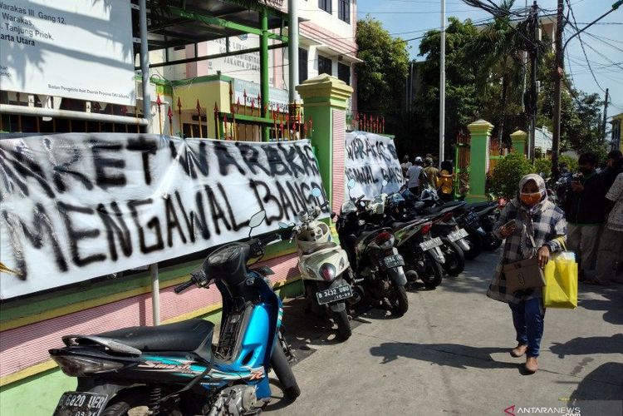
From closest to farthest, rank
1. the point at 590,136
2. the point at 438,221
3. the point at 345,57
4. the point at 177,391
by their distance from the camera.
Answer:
the point at 177,391 < the point at 438,221 < the point at 345,57 < the point at 590,136

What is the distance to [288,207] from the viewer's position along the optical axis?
5.14m

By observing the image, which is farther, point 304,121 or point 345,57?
point 345,57

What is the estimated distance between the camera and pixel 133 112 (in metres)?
5.31

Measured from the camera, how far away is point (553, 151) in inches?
435

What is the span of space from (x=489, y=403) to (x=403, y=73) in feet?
71.8

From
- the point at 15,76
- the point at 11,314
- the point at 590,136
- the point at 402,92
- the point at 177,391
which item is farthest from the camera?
the point at 590,136

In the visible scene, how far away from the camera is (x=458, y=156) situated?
39.4ft

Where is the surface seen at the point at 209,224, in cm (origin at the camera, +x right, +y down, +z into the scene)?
(-91, 14, 410)

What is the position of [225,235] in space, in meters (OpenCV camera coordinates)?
(-0.79, 0.26, 4.25)

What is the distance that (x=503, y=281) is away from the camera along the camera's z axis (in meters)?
3.79

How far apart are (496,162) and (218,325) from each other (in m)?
9.42

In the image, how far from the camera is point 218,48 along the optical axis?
47.3ft

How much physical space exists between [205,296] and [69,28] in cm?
259

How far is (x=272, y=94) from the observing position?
14.8 metres

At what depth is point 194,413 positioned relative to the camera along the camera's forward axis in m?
2.60

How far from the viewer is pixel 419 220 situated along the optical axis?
5.51 meters

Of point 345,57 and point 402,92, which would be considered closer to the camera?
point 345,57

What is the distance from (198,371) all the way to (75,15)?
3.23 meters

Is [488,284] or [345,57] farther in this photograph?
[345,57]

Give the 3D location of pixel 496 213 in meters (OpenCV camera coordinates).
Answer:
(3.26, 0.10, 8.12)

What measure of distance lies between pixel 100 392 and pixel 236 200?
101 inches

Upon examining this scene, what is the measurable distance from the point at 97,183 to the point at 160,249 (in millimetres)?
703
